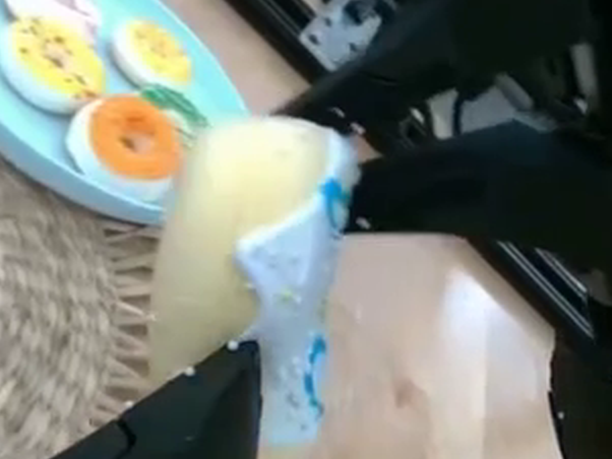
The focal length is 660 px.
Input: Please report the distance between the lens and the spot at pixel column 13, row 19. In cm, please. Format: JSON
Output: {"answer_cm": 30.4}
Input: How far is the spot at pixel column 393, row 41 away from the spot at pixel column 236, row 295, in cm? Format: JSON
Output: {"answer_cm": 5.5}
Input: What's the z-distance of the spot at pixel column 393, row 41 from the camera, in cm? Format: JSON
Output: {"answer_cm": 12.1}
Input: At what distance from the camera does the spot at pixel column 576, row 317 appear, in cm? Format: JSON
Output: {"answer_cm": 58.7}
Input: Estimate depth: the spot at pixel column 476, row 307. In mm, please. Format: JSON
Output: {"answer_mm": 504}
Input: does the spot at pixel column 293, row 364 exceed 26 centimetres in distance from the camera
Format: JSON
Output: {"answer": false}
